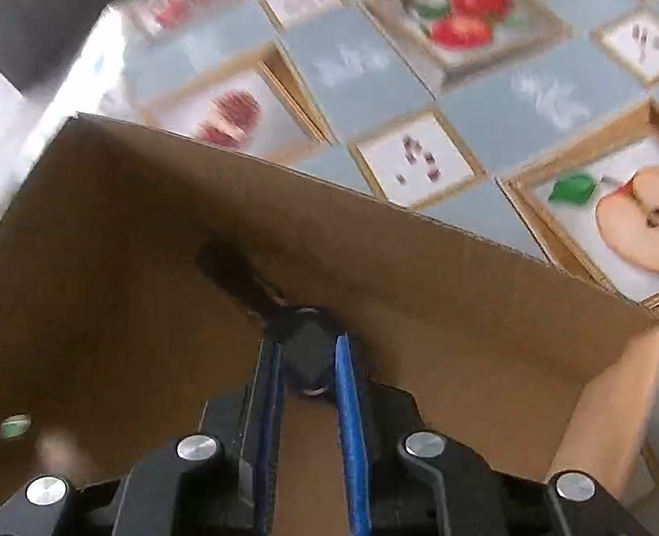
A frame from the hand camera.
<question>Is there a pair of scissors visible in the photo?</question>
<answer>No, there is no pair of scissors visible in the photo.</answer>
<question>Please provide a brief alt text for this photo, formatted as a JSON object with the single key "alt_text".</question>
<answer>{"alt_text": "A robotic gripper reaches toward a dark watch in a cardboard box on a surface with a fruit-themed pattern."}</answer>
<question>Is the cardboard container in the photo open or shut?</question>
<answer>The cardboard container is open at the top.</answer>
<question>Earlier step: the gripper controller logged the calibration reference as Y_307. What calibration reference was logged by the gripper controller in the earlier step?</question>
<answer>Y_307</answer>
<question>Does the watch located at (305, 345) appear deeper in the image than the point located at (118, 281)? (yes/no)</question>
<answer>No</answer>
